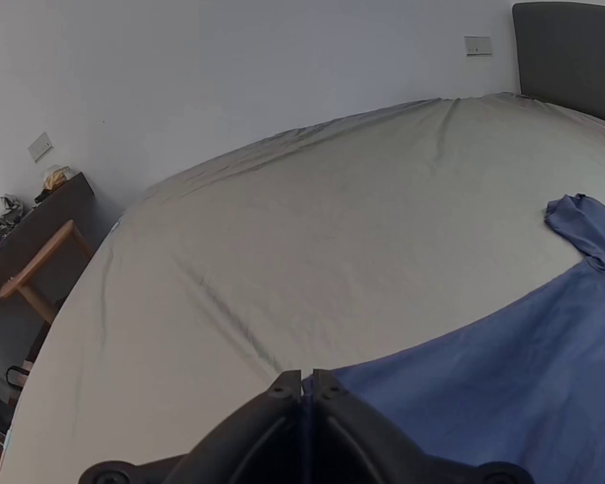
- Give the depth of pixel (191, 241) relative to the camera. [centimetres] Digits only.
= 58.1
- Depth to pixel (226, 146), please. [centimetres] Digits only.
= 111.2
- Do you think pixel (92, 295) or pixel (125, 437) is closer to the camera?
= pixel (125, 437)
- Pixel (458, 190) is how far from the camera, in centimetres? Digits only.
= 46.1
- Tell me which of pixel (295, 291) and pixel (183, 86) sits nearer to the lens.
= pixel (295, 291)
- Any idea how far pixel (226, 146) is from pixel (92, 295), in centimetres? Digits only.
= 81.5
